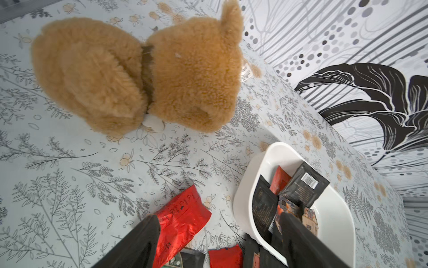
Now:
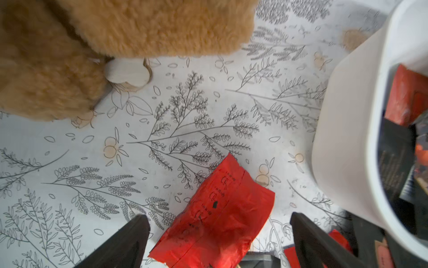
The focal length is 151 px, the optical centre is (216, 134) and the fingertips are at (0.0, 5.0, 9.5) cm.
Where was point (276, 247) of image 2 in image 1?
[204, 248]
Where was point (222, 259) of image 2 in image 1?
[176, 239]
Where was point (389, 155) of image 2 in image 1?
[267, 207]
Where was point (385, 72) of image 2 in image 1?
[268, 167]
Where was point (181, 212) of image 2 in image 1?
[155, 212]
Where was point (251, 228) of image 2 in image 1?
[195, 227]
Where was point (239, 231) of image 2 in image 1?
[189, 227]
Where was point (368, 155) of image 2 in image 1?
[249, 203]
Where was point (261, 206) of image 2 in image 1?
[202, 218]
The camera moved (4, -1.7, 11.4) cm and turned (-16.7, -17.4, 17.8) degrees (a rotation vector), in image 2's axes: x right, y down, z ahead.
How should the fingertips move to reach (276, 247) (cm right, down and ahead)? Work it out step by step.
In image 1: (204, 248)
Lens distortion: small
Without the rotation = (204, 248) rotated by (16.7, 17.4, -17.8) degrees = (274, 186)
Shift in y = 186 - 247 = -61 px
Pixels from centre = 186 - 134 = 52 px
Depth = (focal length * move down - pixels from centre * move ahead) / shift = (151 * (-1.7) - 52 * 11.4) / (-61) = (-256.7 - 592.8) / (-61) = -849.5 / (-61) = 13.9 cm
Right of the camera: about 5.6 cm
Down from the camera: about 9.7 cm
Offset = (right, down, depth) - fingertips = (5.6, 9.7, 13.9) - (0.0, 5.0, 9.5) = (5.6, 4.7, 4.4) cm
Between the fingers? no
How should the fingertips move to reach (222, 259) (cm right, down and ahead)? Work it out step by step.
In image 1: (176, 239)
Lens distortion: small
Without the rotation = (176, 239) rotated by (16.7, 17.4, -17.8) degrees = (247, 183)
Shift in y = 183 - 259 = -76 px
Pixels from centre = 183 - 134 = 49 px
Depth = (focal length * move down - pixels from centre * move ahead) / shift = (151 * (-1.7) - 49 * 11.4) / (-76) = (-256.7 - 558.6) / (-76) = -815.3 / (-76) = 10.7 cm
Right of the camera: about 0.4 cm
Down from the camera: about 8.3 cm
Offset = (right, down, depth) - fingertips = (0.4, 8.3, 10.7) - (0.0, 5.0, 9.5) = (0.4, 3.3, 1.2) cm
Between the fingers? no
